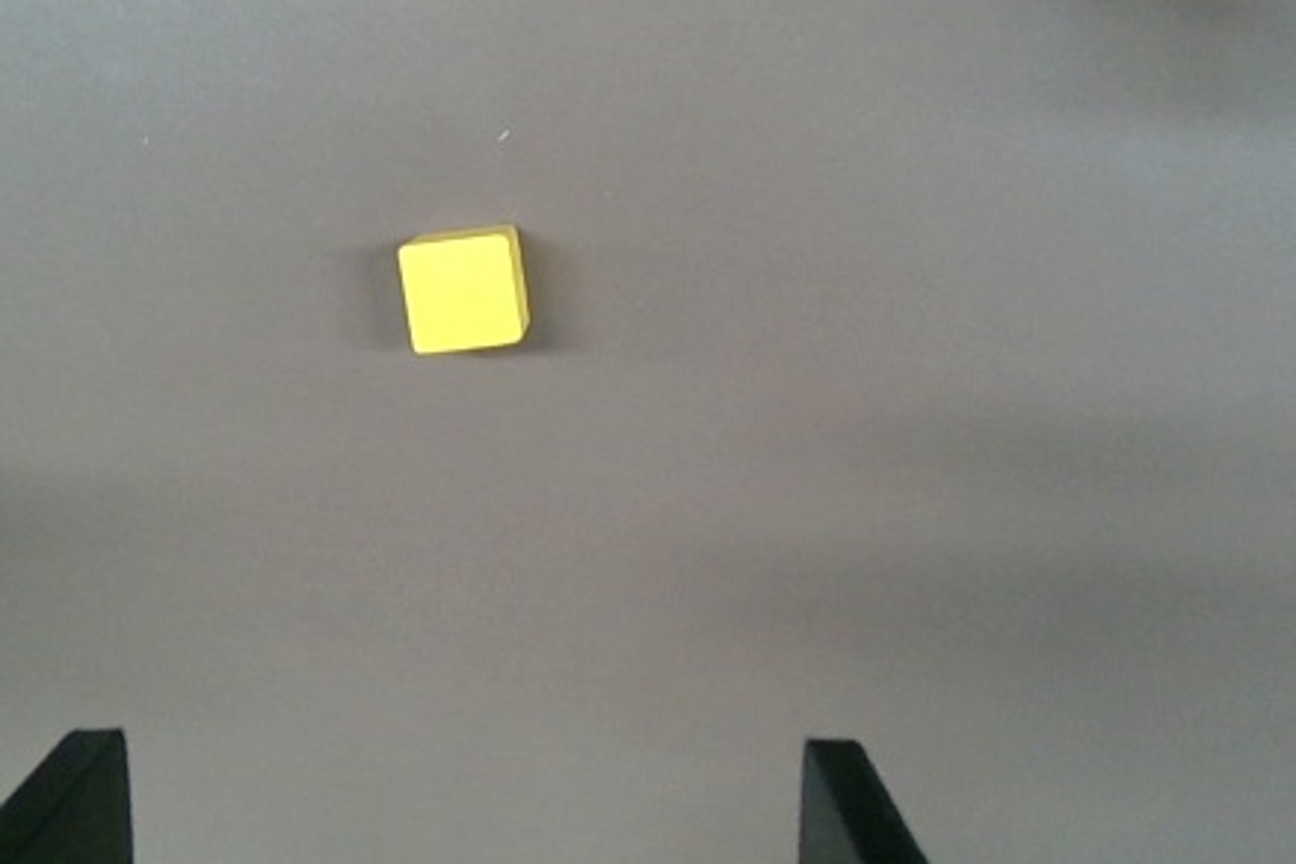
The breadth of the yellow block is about 2 in.
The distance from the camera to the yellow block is 20 in.
